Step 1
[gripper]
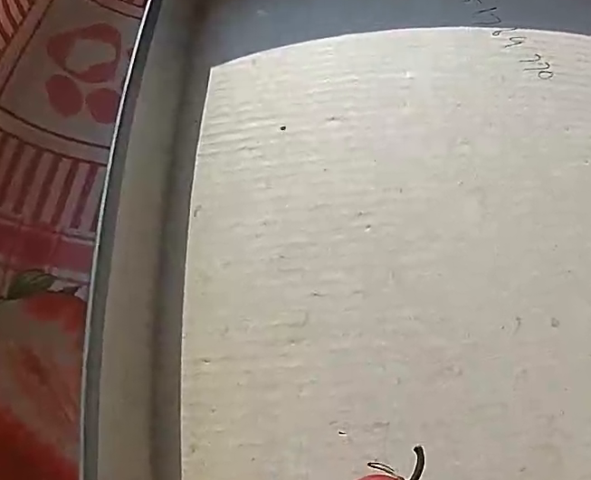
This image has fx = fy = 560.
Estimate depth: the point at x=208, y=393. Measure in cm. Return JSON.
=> {"value_cm": 14.1}
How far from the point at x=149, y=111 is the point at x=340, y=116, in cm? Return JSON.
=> {"value_cm": 5.8}
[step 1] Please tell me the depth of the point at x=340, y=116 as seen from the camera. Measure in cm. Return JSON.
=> {"value_cm": 17.2}
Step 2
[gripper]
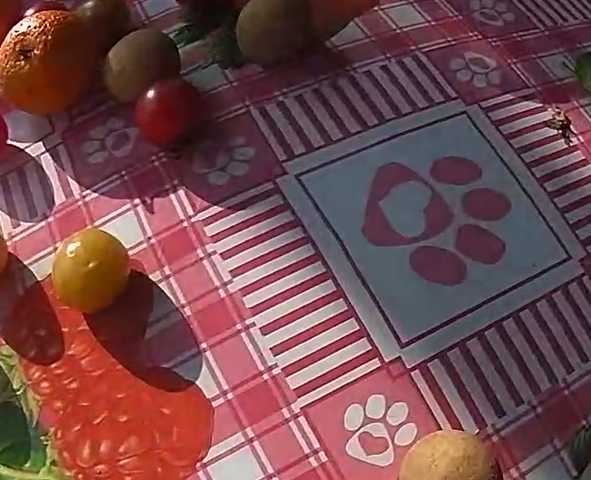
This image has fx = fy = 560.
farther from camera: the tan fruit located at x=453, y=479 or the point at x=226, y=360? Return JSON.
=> {"value": "point at x=226, y=360"}
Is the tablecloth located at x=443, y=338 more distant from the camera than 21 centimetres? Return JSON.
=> {"value": false}
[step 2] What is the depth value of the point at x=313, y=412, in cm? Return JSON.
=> {"value_cm": 13.9}
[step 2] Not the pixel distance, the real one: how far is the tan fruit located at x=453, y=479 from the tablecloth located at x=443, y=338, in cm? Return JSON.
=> {"value_cm": 4.6}
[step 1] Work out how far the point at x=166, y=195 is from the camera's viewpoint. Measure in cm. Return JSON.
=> {"value_cm": 16.8}
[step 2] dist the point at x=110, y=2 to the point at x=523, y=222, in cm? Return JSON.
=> {"value_cm": 16.5}
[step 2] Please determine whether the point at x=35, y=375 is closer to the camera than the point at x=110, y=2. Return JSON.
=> {"value": true}
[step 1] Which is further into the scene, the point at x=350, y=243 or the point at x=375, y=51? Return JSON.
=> {"value": "point at x=375, y=51"}
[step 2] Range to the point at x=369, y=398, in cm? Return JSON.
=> {"value_cm": 14.1}
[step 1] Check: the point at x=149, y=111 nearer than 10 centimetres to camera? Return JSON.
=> {"value": false}
